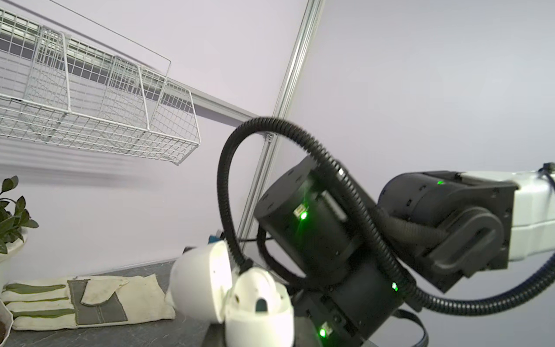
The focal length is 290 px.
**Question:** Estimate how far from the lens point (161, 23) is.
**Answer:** 21.4 inches.

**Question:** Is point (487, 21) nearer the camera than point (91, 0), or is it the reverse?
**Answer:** Point (91, 0).

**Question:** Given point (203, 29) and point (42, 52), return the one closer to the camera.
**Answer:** Point (42, 52).

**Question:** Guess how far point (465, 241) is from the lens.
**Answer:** 7.7 inches.

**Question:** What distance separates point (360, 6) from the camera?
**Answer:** 34.2 inches.

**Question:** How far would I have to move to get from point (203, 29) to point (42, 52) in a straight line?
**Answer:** 12.5 inches.

